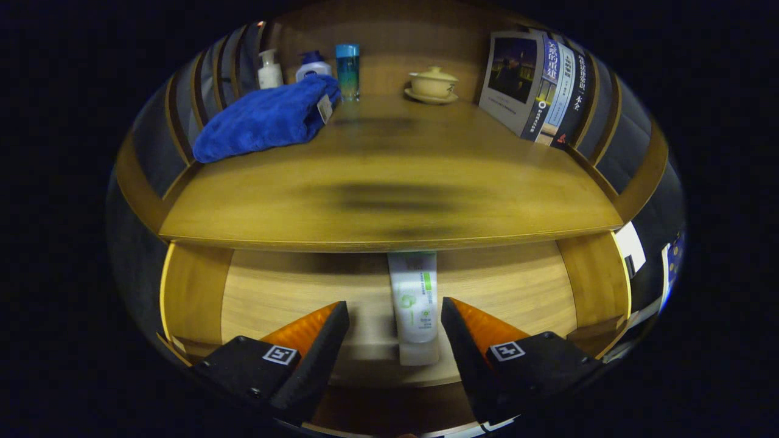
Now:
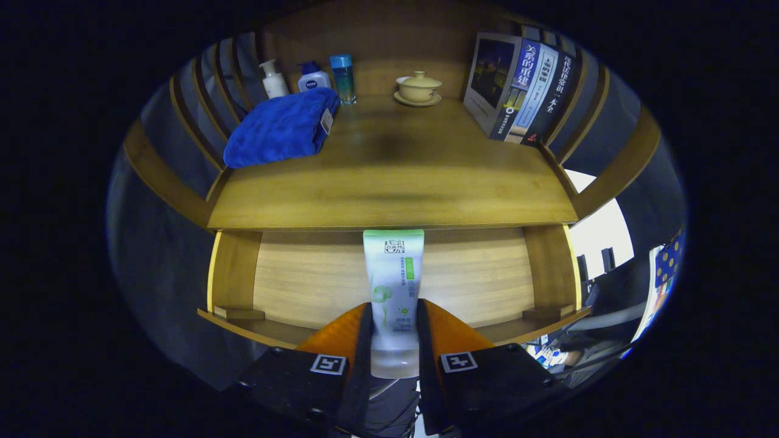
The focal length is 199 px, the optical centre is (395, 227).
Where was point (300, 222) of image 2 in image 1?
[270, 231]
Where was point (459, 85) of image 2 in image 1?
[473, 87]
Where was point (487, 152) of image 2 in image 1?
[518, 152]
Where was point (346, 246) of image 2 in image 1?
[343, 276]
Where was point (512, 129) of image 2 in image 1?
[544, 127]
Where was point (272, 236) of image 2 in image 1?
[245, 258]
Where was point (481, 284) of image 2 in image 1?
[525, 316]
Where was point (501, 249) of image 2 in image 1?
[538, 270]
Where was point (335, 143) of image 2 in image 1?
[332, 135]
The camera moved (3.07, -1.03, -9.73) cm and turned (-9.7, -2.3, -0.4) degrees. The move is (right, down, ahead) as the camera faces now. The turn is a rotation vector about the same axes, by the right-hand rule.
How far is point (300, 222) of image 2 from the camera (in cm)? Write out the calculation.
Match in image 1: (270, 231)
Lens distortion: too large to triangulate
Depth ≈ 21.7 cm
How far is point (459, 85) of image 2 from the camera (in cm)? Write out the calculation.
Match in image 1: (473, 87)
Lens distortion: too large to triangulate
Depth ≈ 33.4 cm
